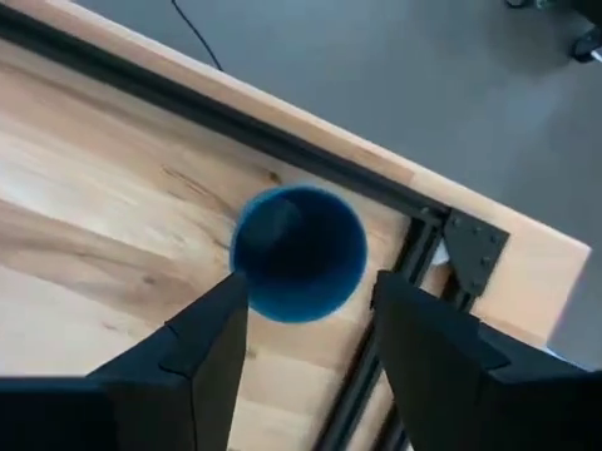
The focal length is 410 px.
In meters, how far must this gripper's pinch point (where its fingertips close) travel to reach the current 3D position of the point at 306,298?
0.159

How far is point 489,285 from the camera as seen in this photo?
1.259 feet

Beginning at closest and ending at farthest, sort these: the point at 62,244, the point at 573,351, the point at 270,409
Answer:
the point at 62,244, the point at 270,409, the point at 573,351

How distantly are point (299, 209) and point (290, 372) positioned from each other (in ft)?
0.469

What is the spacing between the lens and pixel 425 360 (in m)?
0.078

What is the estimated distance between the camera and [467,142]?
1.332 m

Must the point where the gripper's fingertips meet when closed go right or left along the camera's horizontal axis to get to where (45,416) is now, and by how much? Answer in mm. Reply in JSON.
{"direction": "left", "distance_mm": 27}

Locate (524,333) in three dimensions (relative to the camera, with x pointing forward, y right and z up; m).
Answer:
(0.401, 0.216, -0.105)

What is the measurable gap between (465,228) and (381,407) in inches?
7.04

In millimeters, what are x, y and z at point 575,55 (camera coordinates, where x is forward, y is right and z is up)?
(1364, 897, 557)

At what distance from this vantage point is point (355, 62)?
3.961ft

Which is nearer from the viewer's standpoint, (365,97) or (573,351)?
(365,97)

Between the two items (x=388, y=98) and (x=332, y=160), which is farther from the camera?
(x=388, y=98)

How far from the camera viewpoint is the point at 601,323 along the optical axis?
1.565m

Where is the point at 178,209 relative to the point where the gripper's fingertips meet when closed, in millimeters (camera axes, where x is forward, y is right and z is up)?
(203, -101, 31)

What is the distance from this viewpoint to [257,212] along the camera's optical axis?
33.0cm

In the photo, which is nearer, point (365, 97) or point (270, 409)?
point (270, 409)

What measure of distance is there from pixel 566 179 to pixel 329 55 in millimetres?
939

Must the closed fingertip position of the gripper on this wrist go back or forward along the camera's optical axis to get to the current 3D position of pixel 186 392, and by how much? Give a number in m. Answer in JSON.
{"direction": "back", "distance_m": 0.054}

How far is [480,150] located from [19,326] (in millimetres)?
1358

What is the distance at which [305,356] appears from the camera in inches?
14.00

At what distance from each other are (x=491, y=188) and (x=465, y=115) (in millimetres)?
256

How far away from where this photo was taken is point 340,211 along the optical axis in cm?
24.7

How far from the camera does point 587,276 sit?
1.521m

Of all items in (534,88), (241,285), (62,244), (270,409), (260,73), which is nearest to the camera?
(241,285)

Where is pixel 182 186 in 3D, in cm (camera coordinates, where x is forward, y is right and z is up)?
(31.1, -9.1, 3.0)

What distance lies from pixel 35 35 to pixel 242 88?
0.145m
